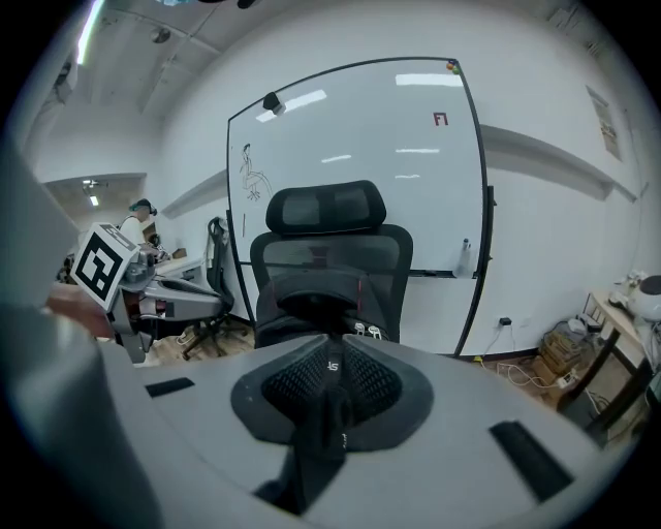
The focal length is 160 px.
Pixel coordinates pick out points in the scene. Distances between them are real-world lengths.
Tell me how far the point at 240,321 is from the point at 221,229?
99.7 cm

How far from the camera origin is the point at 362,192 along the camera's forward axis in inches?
17.80

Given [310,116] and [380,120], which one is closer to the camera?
[380,120]

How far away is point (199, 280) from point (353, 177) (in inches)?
79.14

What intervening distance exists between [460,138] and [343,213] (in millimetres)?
505

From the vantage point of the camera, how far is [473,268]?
0.45m

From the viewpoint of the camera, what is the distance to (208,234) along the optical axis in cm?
112.4

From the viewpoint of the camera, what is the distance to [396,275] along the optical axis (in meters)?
0.49

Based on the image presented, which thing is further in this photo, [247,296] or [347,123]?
[247,296]

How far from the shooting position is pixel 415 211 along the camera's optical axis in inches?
19.48

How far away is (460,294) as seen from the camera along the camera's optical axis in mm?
528

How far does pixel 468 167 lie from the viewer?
0.39 metres

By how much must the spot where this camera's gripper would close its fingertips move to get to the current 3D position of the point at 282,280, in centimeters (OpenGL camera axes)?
(-8.7, 1.5, -16.9)

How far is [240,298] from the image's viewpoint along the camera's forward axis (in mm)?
1360

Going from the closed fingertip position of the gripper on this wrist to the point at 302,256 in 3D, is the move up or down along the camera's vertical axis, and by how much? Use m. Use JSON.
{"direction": "up", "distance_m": 0.063}

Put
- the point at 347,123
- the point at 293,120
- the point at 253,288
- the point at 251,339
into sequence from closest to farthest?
the point at 347,123 < the point at 293,120 < the point at 253,288 < the point at 251,339

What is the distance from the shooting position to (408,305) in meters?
0.61

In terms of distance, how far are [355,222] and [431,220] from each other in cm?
27.2

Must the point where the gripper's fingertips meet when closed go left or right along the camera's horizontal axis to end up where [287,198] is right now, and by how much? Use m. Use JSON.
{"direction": "left", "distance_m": 0.143}

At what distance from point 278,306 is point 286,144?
2.233 ft

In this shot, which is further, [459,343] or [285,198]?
[459,343]

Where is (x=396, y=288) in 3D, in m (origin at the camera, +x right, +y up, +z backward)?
(0.206, -0.097, -0.493)

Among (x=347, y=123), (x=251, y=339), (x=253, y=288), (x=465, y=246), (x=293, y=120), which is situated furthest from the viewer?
(x=251, y=339)

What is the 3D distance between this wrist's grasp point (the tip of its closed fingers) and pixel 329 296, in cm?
12.7

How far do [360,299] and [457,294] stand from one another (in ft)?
1.79

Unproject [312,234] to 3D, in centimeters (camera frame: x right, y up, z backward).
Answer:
(-7.0, 8.4, -50.0)

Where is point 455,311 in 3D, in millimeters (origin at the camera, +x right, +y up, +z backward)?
(518, -220, -546)
